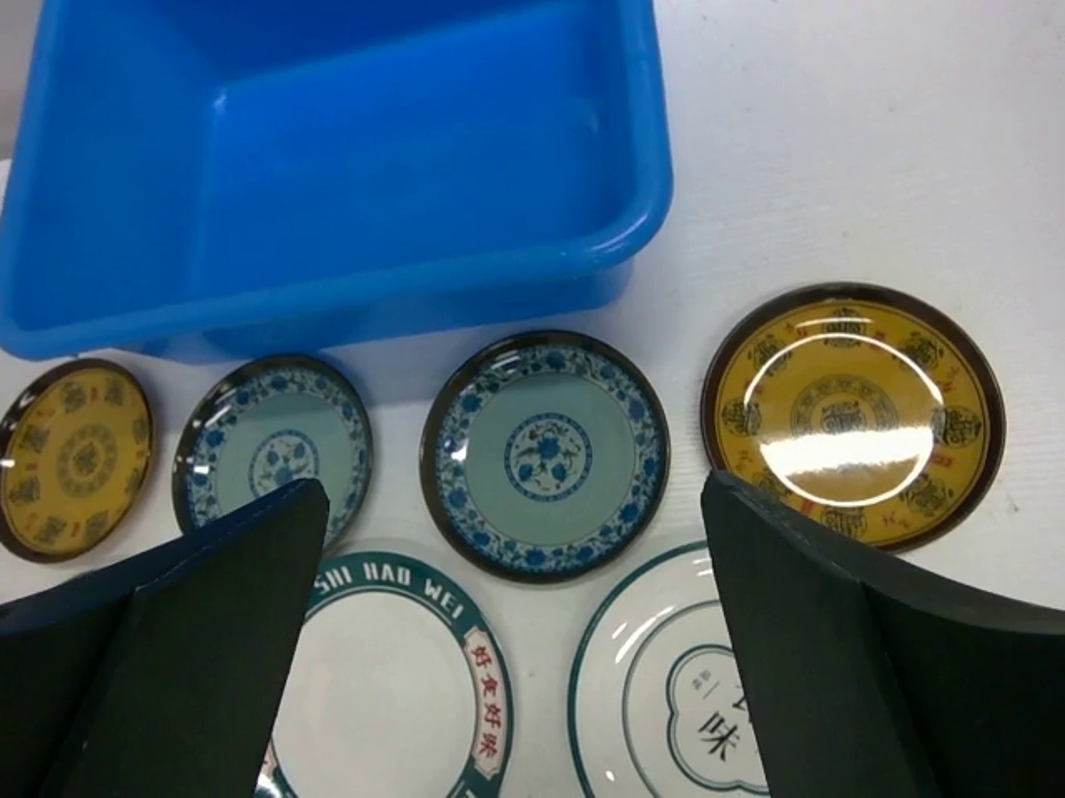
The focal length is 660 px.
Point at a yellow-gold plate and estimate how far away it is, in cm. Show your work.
Position in the image: (852, 403)
Opposite edges: (729, 337), (992, 476)
Size in pixels = √((992 - 729)² + (476 - 337)²) = 297 px
Real size ≈ 14.9 cm
Depth = focal length · real size / size in pixels = 660 · 14.9 / 297 = 33.1 cm
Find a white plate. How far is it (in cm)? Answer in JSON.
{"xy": [659, 722], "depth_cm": 34.7}
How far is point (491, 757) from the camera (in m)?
0.359
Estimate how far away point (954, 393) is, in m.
0.346
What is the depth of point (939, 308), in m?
0.367
